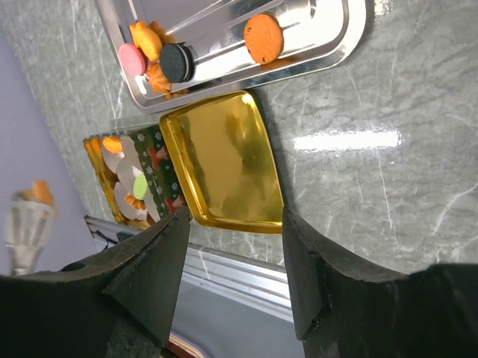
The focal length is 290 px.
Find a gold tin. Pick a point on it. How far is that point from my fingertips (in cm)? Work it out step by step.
Where the fingertips would meet: at (234, 213), depth ≈ 14.9 cm
Gold tin: at (216, 139), depth ≈ 37.8 cm
Forward = object depth - fingertip depth = 37.8 - 14.9 = 22.9 cm
Right of the fingertips ≈ -3.1 cm
Down from the fingertips ≈ -6.7 cm
Distance = √(forward² + right² + down²) = √(22.9² + (-3.1)² + (-6.7)²) = 24.1 cm
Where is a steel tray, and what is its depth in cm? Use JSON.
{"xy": [323, 29], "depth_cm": 24.6}
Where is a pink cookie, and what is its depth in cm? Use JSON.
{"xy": [131, 59], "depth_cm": 40.0}
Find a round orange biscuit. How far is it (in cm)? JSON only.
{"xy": [263, 31], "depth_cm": 27.2}
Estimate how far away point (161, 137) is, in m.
0.435
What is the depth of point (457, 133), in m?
0.217
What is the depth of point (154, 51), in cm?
36.2
